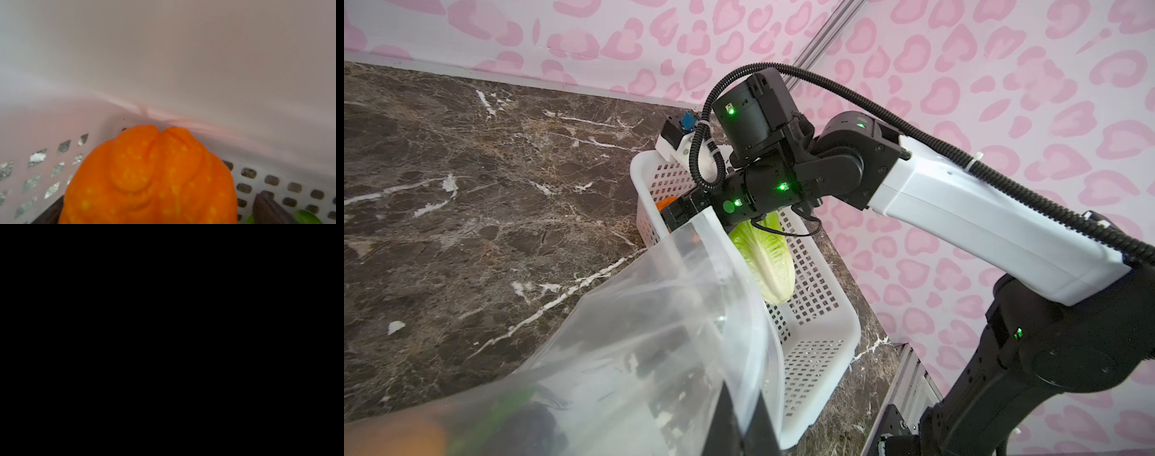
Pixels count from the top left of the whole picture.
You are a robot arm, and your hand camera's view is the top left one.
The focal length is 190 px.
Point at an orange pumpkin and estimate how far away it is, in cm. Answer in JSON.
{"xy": [148, 199], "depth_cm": 7.0}
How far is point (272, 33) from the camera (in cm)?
11.6
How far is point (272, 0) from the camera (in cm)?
11.4
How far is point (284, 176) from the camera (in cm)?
12.3
